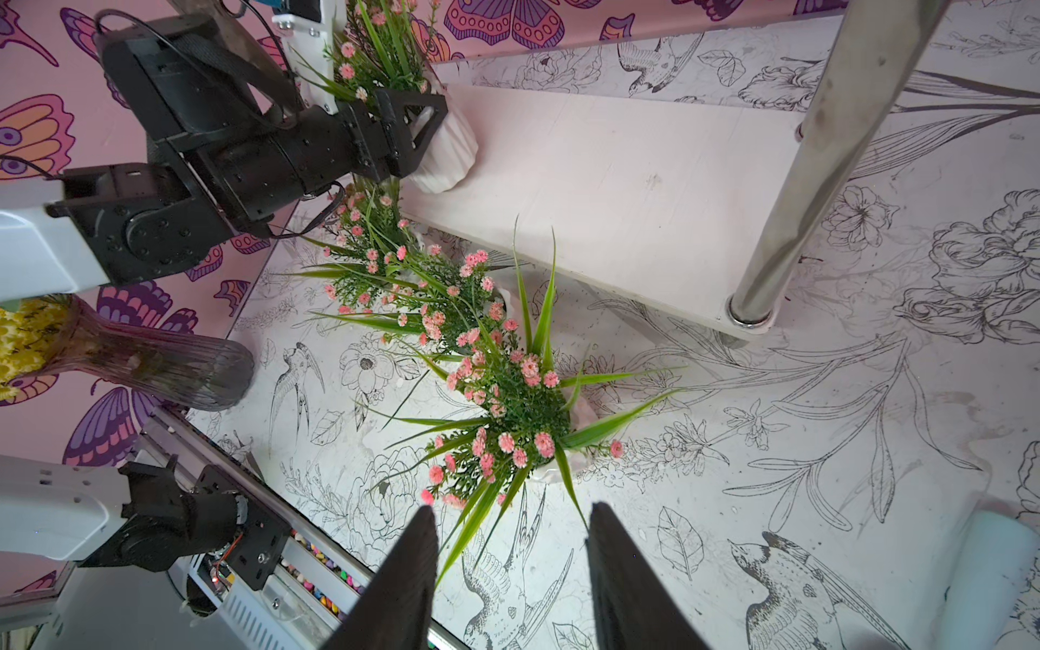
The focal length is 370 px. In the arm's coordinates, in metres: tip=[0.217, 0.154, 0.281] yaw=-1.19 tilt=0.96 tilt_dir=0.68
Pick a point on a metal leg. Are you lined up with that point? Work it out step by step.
Metal leg: at (886, 30)
Where the gripper would land, going straight down: (631, 509)
Error right in the picture ≈ 0.118 m
Error up in the picture ≈ 0.125 m
Picture right, in the arm's axes = (cos(yaw), sin(yaw)) = (cos(-1.19), sin(-1.19)) = (0.372, -0.928)
Picture up, in the arm's axes = (-sin(yaw), cos(yaw)) = (0.928, 0.372)
Move = error right × picture right + error up × picture up = 0.118 × (0.372, -0.928) + 0.125 × (0.928, 0.372) = (0.160, -0.063) m
Target = tip + move = (0.217, 0.154) + (0.160, -0.063) = (0.377, 0.091) m
Distance to move = √(0.160² + (-0.063)²) = 0.172 m
Lined up (within 0.02 m)? 0.172 ≥ 0.02, so no
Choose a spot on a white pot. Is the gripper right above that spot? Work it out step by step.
White pot: at (449, 158)
Where the gripper would land, going straight down: (631, 509)
Error right in the picture ≈ -0.149 m
Error up in the picture ≈ 0.342 m
Picture right, in the arm's axes = (cos(yaw), sin(yaw)) = (cos(-1.19), sin(-1.19)) = (0.372, -0.928)
Picture up, in the arm's axes = (-sin(yaw), cos(yaw)) = (0.928, 0.372)
Move = error right × picture right + error up × picture up = -0.149 × (0.372, -0.928) + 0.342 × (0.928, 0.372) = (0.262, 0.265) m
Target = tip + move = (0.217, 0.154) + (0.262, 0.265) = (0.479, 0.419) m
Distance to move = √(0.262² + 0.265²) = 0.373 m
Lined up (within 0.02 m)? 0.373 ≥ 0.02, so no
